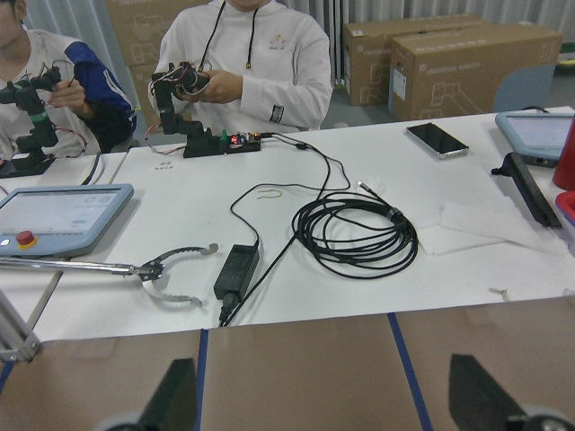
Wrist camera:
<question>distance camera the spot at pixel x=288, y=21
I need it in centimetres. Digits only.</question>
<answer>128.3</answer>
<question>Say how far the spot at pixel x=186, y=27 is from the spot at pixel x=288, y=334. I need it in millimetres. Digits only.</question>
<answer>1107</answer>
